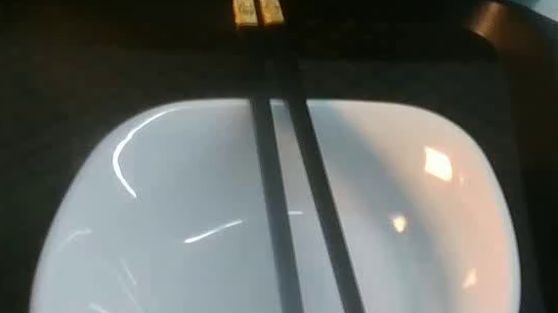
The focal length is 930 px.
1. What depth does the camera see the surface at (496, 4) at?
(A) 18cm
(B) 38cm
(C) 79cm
B
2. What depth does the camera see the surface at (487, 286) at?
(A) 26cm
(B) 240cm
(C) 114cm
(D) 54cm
A
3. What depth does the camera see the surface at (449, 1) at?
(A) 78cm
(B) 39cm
B
